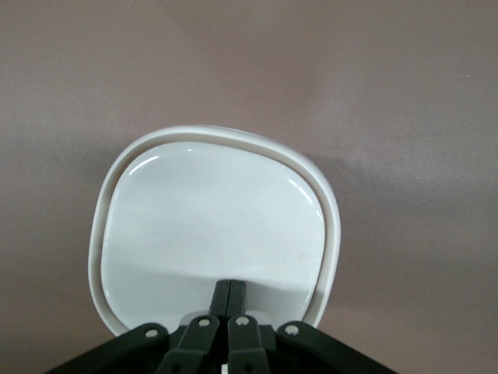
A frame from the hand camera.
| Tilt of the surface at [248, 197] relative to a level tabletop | 6 degrees |
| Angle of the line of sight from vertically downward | 6 degrees |
